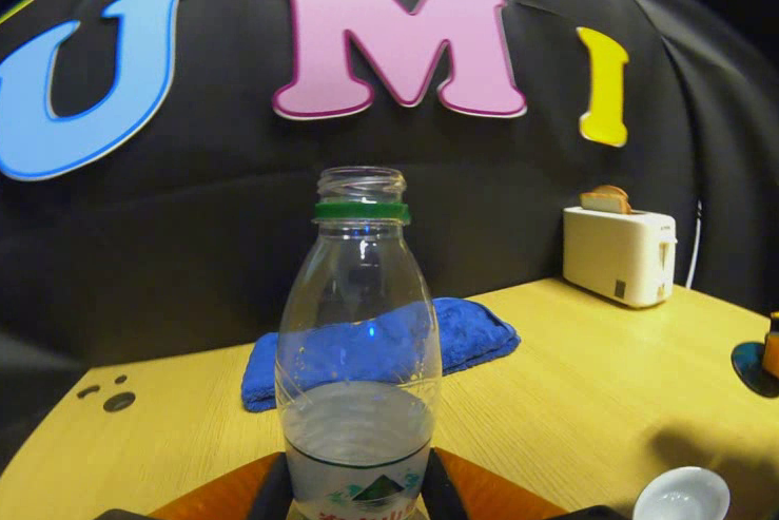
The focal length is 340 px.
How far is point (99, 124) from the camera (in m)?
0.266
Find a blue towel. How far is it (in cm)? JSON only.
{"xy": [481, 339], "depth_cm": 37.2}
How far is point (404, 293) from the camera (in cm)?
10.0
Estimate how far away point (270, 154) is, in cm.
35.7
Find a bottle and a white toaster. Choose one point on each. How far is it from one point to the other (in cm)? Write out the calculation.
Bottle: pixel (359, 344), depth ≈ 9.6 cm
White toaster: pixel (617, 244), depth ≈ 41.7 cm
Difference across the image ≈ 43.8 cm
Depth difference = 41.7 - 9.6 = 32.1 cm
Total distance = √(difference across the image² + depth difference²) = √(43.8² + 32.1²) = 54.3 cm
